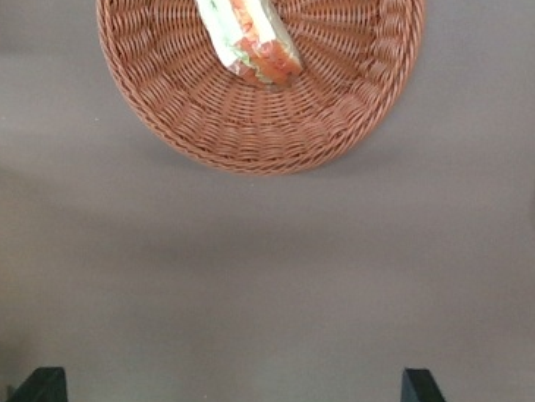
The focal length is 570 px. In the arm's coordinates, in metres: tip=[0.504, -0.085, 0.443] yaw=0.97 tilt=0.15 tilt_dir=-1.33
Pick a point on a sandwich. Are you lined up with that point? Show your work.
Sandwich: pixel (236, 5)
Spot straight below the gripper: (307, 133)
Gap right in the image ≈ -0.056 m
Gap up in the image ≈ 0.118 m
Image right, in the arm's axes = (cos(yaw), sin(yaw)) = (cos(0.97), sin(0.97)) = (0.565, 0.825)
Image up, in the arm's axes = (-sin(yaw), cos(yaw)) = (-0.825, 0.565)
Move = gap right × image right + gap up × image up = -0.056 × (0.565, 0.825) + 0.118 × (-0.825, 0.565) = (-0.129, 0.020) m
Target = tip + move = (0.504, -0.085) + (-0.129, 0.020) = (0.375, -0.065) m
Distance to move = √((-0.129)² + 0.020²) = 0.131 m
Lined up (within 0.02 m)? 0.131 ≥ 0.02, so no
